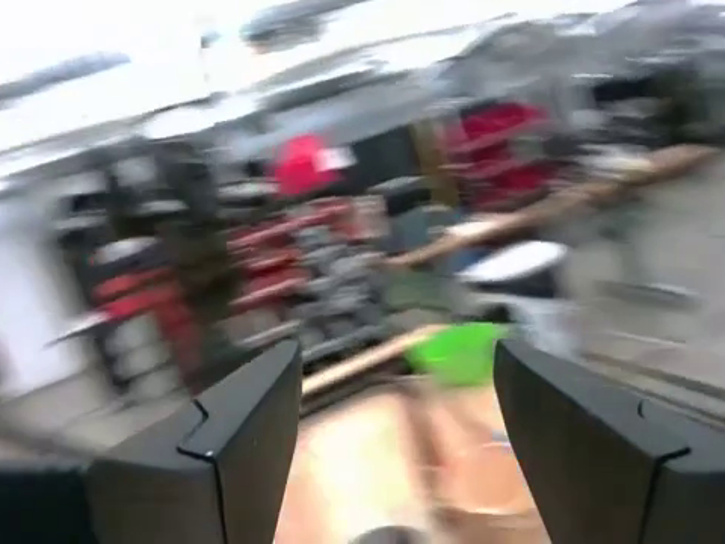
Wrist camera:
* **the spot at 420,200 distance from lens:** 241 centimetres.
* **dist the spot at 645,248 to the spot at 420,200:** 213 centimetres.
* **lens-to-spot at 645,248 distance:** 358 centimetres.
* **the spot at 346,43 or the spot at 363,290 in front:** The spot at 363,290.
* **which farther the spot at 256,519 or the spot at 357,296:** The spot at 357,296.
* **sensor-to-spot at 512,420 distance:** 10 centimetres.
